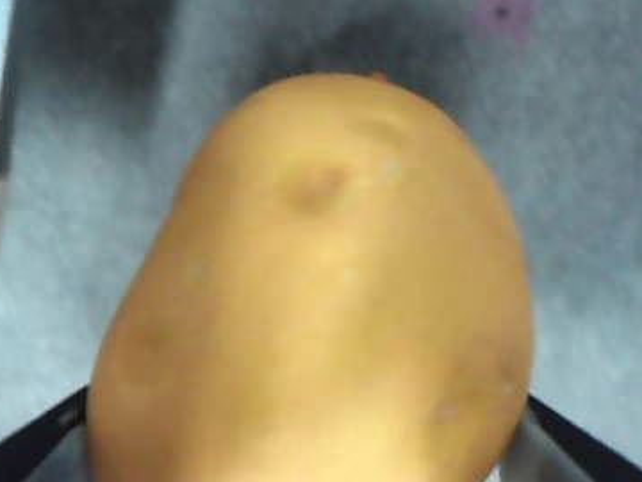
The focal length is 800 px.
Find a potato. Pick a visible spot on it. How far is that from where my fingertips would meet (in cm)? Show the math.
Where the fingertips would meet: pixel (300, 406), depth ≈ 13.4 cm
Potato: pixel (309, 391), depth ≈ 9.3 cm
Forward = object depth − fingertip depth = 9.3 − 13.4 = -4.1 cm
Right of the fingertips ≈ 0.1 cm
Down from the fingertips ≈ -1.0 cm
Total distance = √(forward² + right² + down²) = √((-4.1)² + 0.1² + (-1.0)²) = 4.2 cm
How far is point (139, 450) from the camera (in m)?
0.10
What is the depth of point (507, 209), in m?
0.12
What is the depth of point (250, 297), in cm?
9.6
